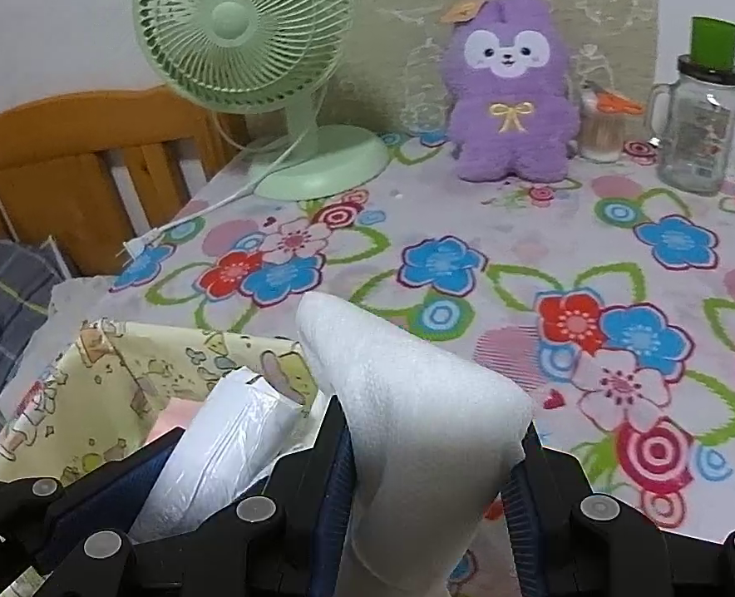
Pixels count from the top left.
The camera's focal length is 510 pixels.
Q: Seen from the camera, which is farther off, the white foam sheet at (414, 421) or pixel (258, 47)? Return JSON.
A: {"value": "pixel (258, 47)"}
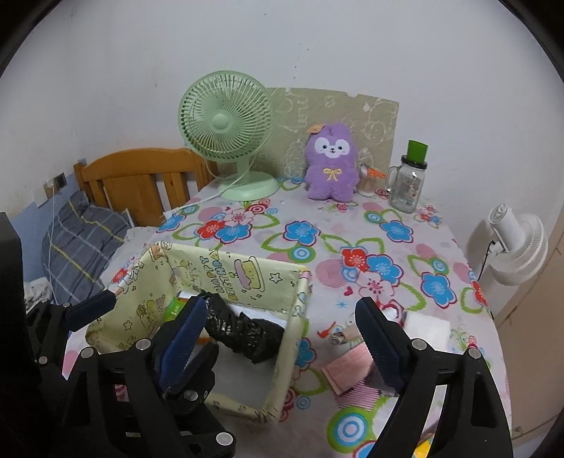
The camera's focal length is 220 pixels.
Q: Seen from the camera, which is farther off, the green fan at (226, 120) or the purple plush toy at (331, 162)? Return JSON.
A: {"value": "purple plush toy"}
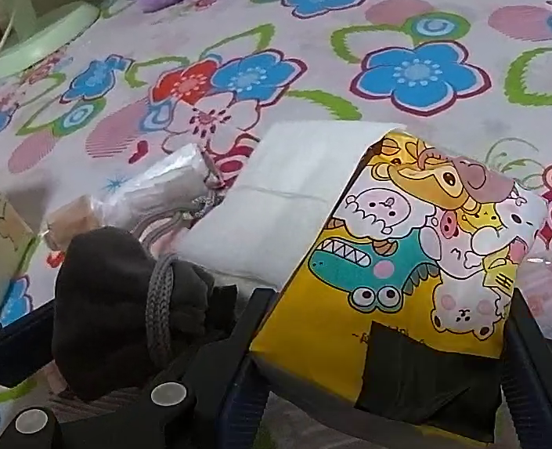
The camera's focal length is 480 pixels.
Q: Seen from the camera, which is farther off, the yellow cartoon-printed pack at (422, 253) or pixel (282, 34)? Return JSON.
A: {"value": "pixel (282, 34)"}
